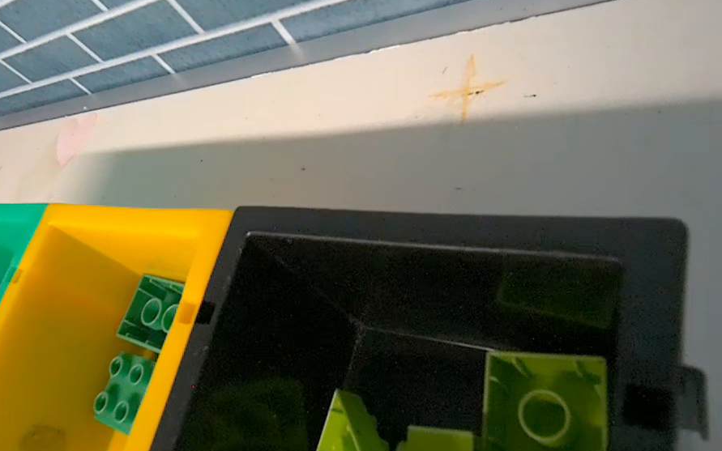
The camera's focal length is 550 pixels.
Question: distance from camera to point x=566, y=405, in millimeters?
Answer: 161 mm

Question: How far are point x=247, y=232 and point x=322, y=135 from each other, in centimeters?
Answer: 13.1 cm

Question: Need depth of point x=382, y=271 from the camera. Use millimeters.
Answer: 165 mm

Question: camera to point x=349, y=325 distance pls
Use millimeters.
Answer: 220 mm

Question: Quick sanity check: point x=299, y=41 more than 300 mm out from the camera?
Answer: Yes

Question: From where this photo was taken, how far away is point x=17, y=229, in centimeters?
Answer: 26.1 cm

